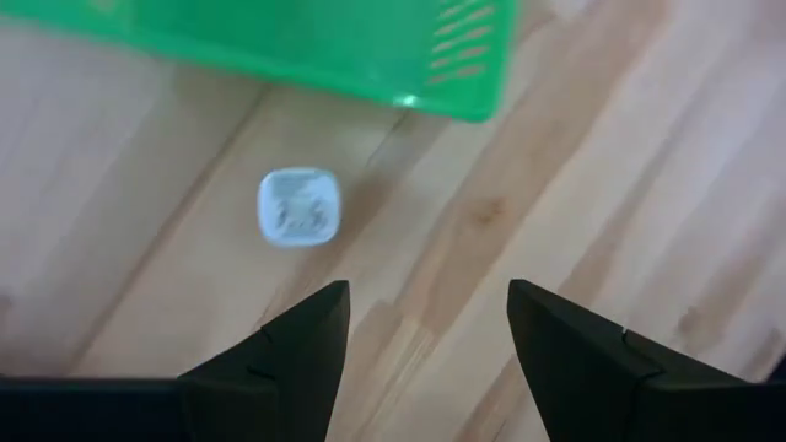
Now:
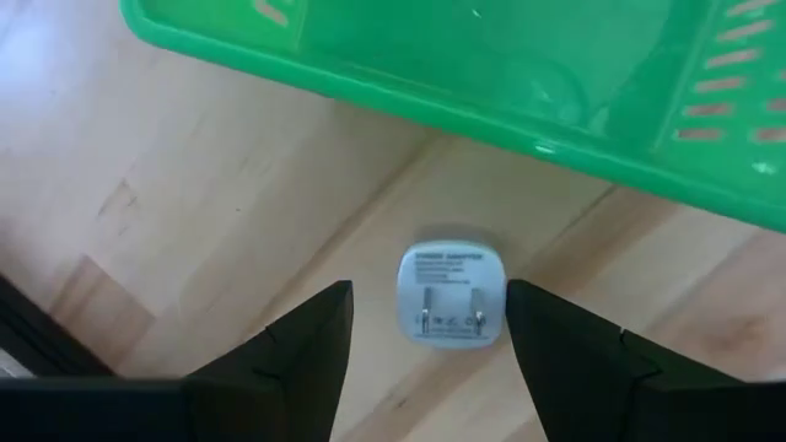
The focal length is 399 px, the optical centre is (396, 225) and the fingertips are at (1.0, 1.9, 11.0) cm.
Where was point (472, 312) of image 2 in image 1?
[316, 216]
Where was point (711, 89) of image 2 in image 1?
[439, 49]
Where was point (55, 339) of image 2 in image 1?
out of view
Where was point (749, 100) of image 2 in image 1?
[454, 53]
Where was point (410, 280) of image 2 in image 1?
[270, 198]
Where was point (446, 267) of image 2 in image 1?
[295, 186]
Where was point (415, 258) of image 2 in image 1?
[272, 181]
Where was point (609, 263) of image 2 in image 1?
[407, 175]
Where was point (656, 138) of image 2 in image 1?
[420, 84]
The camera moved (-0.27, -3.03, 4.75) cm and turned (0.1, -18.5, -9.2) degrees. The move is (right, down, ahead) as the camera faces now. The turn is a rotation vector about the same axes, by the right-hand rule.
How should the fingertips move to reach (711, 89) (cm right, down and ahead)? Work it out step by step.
In image 1: (439, 49)
Lens distortion: small
Without the rotation = (439, 49) rotated by (-0.1, 18.5, 9.2) degrees = (611, 52)
Disparity in x = 611 − 711 = -100 px
Pixels from centre = 611 − 396 = 215 px
Depth = (focal length × move right − pixels from centre × move ahead) ÷ disparity = (399 × (-0.27) − 215 × 4.75) ÷ (-100) = (-107.73 − 1021.25) ÷ (-100) = -1128.98 ÷ (-100) = 11.3 cm
Right of the camera = (x − centre x) × depth ÷ focal length = (711 − 396) × 11.3 ÷ 399 = 8.9 cm
Down from the camera = (y − centre y) × depth ÷ focal length = (89 − 225) × 11.3 ÷ 399 = -3.9 cm
From the fingertips = (right, down, depth) − fingertips = (8.9, -3.9, 11.3) − (1.0, 1.9, 11.0) = (7.9, -5.8, 0.3) cm
Would the fingertips close on that exact spot? no
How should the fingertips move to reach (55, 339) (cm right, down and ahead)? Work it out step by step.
In image 1: out of view, so can't triangulate
Estimated depth ≈ 16.0 cm
Right of the camera ≈ -13.9 cm
Down from the camera ≈ 4.7 cm
From the fingertips = (right, down, depth) − fingertips = (-13.9, 4.7, 16.0) − (1.0, 1.9, 11.0) = (-14.9, 2.8, 5.0) cm
Would the fingertips close on that exact spot? no
